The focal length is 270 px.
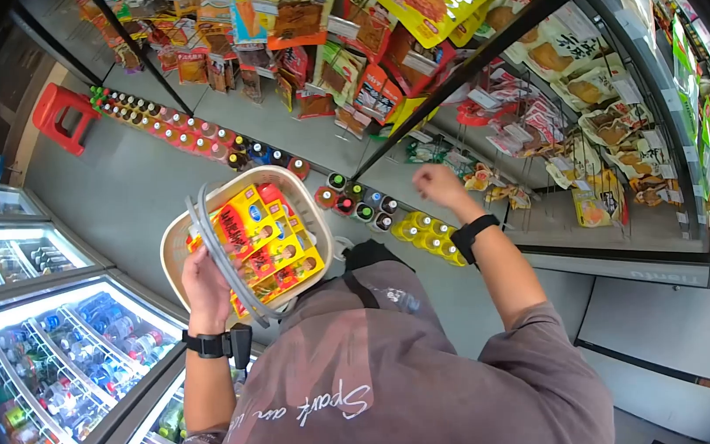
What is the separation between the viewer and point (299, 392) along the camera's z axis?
254mm

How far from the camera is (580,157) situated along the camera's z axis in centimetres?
63.9

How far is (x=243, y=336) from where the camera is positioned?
0.35 m

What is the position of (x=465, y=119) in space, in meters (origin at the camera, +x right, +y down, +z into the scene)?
(0.346, -0.326, 0.757)

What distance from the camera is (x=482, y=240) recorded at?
0.40m

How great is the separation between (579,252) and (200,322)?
1.37 metres

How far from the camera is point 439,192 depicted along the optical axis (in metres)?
0.47

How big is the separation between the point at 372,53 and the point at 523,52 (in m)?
0.44

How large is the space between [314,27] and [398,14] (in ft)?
1.01

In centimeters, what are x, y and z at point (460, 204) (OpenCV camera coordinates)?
(18.2, -3.0, 43.9)

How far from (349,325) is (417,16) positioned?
554mm

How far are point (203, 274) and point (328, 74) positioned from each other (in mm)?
807

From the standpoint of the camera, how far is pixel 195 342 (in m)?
0.31

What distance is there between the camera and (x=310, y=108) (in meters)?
1.18

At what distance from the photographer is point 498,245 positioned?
1.251 feet

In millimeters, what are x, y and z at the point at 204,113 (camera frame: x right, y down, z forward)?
(-770, -557, 1142)

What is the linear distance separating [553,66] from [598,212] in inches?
30.36

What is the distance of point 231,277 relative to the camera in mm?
412

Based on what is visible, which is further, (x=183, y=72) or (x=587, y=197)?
(x=183, y=72)
